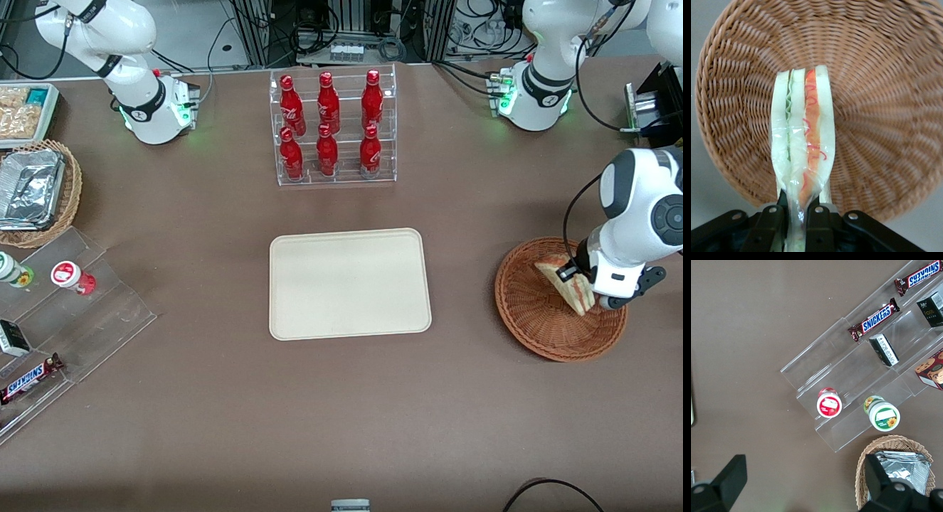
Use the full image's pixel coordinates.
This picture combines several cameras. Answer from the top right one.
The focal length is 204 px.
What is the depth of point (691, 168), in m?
0.32
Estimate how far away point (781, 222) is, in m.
0.11
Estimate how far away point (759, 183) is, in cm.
26.9
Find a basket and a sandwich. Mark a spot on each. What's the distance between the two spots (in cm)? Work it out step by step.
Basket: at (895, 105), depth ≈ 24.4 cm
Sandwich: at (802, 152), depth ≈ 14.1 cm
Difference in the image plane ≈ 11.2 cm
Depth difference = 24.4 − 14.1 = 10.3 cm
Distance = √(difference in the image plane² + depth difference²) = √(11.2² + 10.3²) = 15.2 cm
